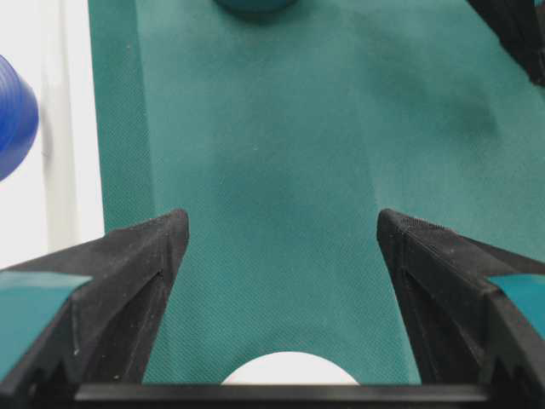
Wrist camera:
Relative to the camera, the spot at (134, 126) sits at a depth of 279 millimetres.
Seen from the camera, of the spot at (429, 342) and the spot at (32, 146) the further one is the spot at (32, 146).
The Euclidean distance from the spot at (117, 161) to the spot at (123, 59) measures 58 millimetres.
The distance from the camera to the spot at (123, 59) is 289 millimetres.
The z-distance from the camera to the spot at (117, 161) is 274 millimetres.
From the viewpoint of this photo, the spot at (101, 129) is 279 millimetres away.
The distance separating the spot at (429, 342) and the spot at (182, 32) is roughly 221 millimetres.
